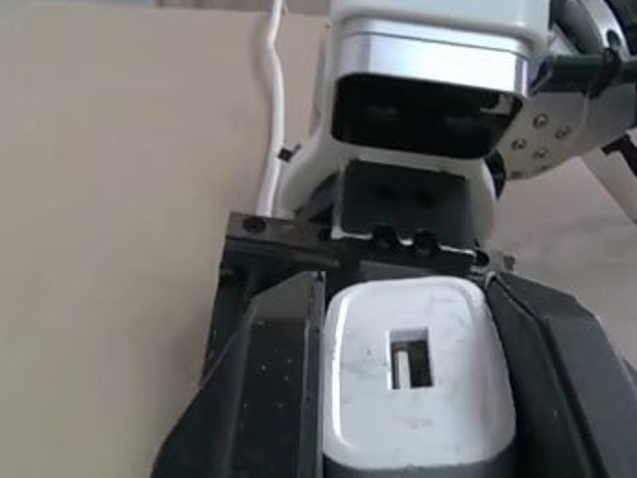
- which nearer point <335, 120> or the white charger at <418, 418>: the white charger at <418, 418>
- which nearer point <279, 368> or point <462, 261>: point <279, 368>
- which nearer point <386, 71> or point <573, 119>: point <386, 71>
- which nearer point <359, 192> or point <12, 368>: point <359, 192>
